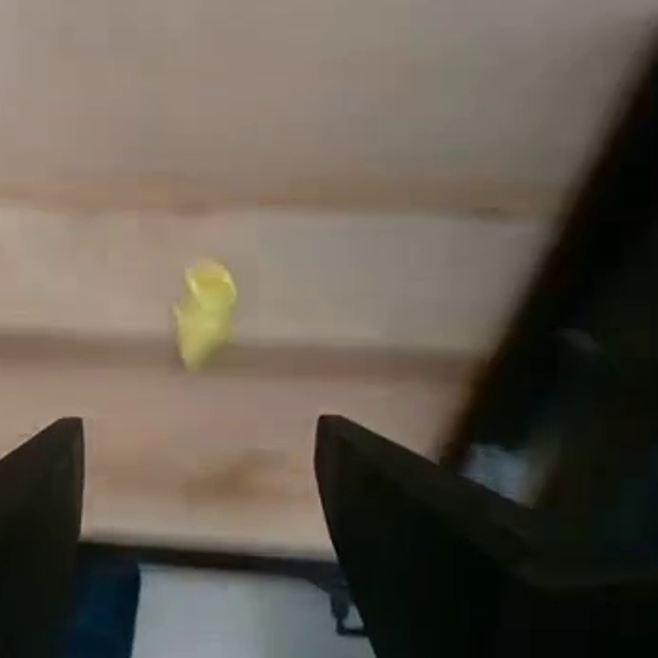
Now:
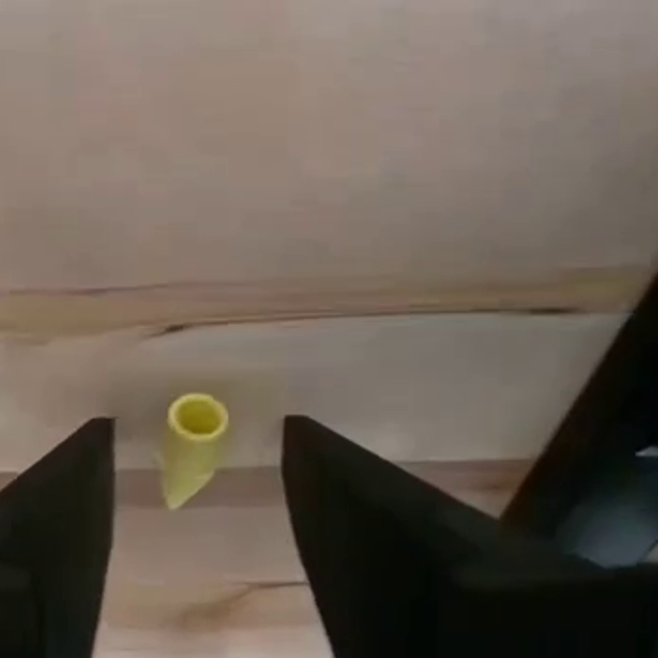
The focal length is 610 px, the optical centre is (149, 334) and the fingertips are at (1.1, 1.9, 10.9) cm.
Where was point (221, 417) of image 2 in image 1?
[229, 285]
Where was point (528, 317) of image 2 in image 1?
[474, 218]
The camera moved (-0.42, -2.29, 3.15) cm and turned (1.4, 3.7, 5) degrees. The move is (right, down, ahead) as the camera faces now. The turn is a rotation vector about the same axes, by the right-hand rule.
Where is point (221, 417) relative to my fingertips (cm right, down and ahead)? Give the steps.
Same point in image 1: (229, 285)
Lens distortion: small
Corrected for the turn = (229, 285) rotated by (-1.4, -3.7, -5) degrees = (185, 295)
Shift in y = 295 - 417 = -122 px
Pixels from centre = 295 - 334 = -39 px
Depth = (focal length * move down - pixels from centre * move ahead) / shift = (610 * (-2.29) - (-39) * 3.15) / (-122) = (-1396.9 - (-122.85)) / (-122) = -1274.05 / (-122) = 10.4 cm
Right of the camera = (x - centre x) * depth / focal length = (221 - 149) * 10.4 / 610 = 1.2 cm
Down from the camera = (y - centre y) * depth / focal length = (417 - 334) * 10.4 / 610 = 1.4 cm
Offset = (right, down, depth) - fingertips = (1.2, 1.4, 10.4) - (1.1, 1.9, 10.9) = (0.1, -0.5, -0.5) cm
Between the fingers? yes
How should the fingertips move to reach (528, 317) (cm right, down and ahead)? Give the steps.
Same point in image 1: (474, 218)
Lens distortion: small
Corrected for the turn = (474, 218) rotated by (-1.4, -3.7, -5) degrees = (414, 212)
Shift in x = 414 - 528 = -114 px
Pixels from centre = 414 - 149 = 265 px
Depth = (focal length * move right - pixels from centre * move ahead) / shift = (610 * (-0.42) - 265 * 3.15) / (-114) = (-256.2 - 834.75) / (-114) = -1090.95 / (-114) = 9.6 cm
Right of the camera = (x - centre x) * depth / focal length = (528 - 149) * 9.6 / 610 = 6.0 cm
Down from the camera = (y - centre y) * depth / focal length = (317 - 334) * 9.6 / 610 = -0.3 cm
Offset = (right, down, depth) - fingertips = (6.0, -0.3, 9.6) - (1.1, 1.9, 10.9) = (4.9, -2.2, -1.3) cm
Between the fingers? no
